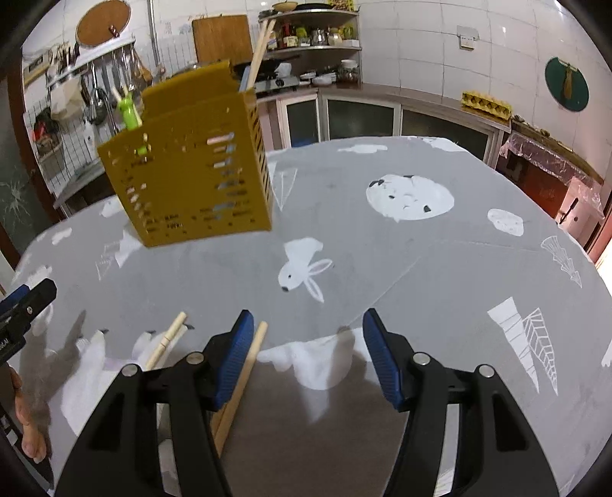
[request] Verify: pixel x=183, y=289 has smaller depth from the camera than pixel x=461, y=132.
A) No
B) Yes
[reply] B)
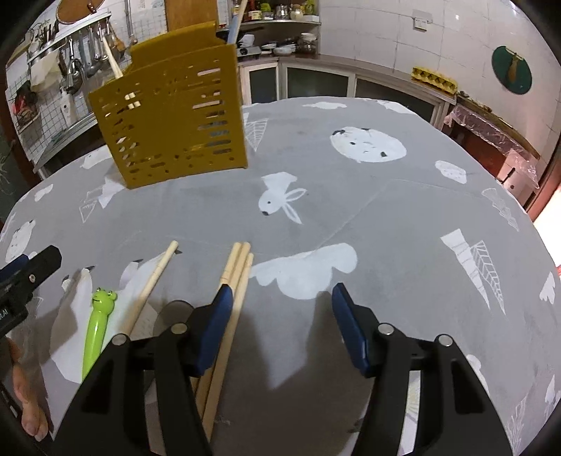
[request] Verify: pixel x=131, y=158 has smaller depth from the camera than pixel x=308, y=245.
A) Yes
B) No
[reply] B)
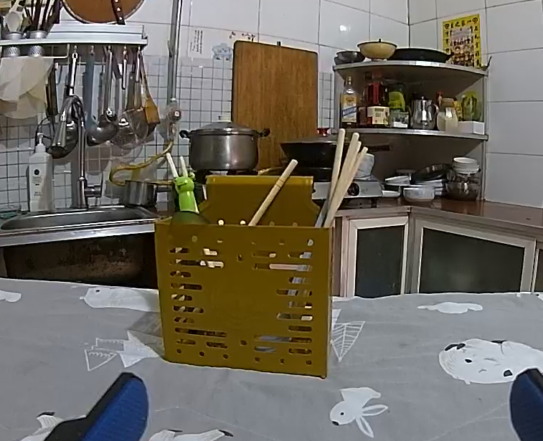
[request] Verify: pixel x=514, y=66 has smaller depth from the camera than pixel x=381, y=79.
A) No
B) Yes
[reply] B)
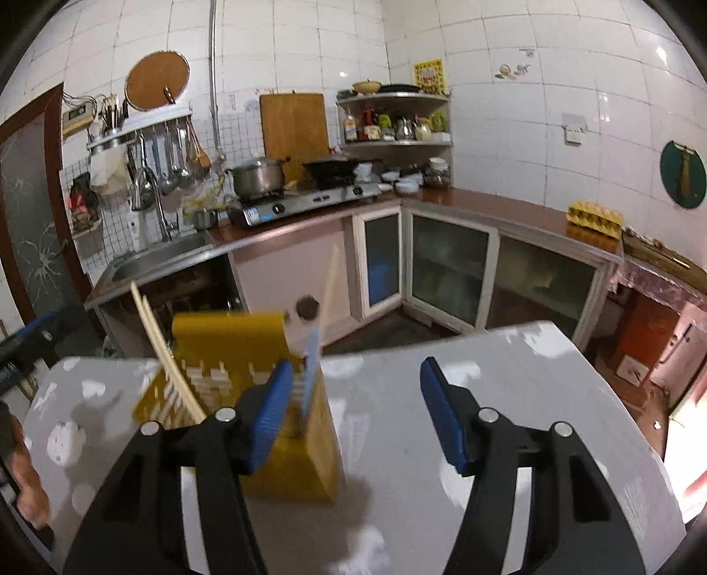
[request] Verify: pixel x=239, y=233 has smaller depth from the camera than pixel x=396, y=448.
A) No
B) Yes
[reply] A)
